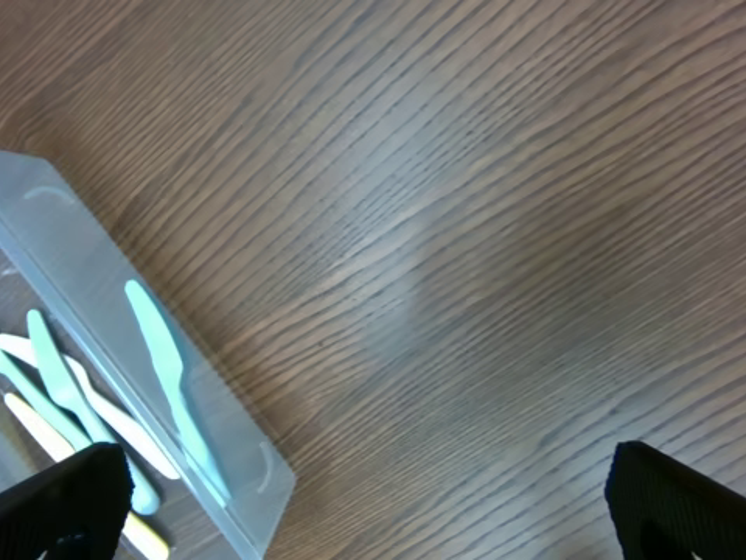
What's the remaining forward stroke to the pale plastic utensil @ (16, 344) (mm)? About 249 millimetres.
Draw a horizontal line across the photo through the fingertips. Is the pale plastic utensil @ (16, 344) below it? No.
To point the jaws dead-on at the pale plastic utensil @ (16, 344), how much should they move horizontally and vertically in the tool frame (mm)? 263 millimetres left, 130 millimetres down.
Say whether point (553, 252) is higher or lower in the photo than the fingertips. Higher.
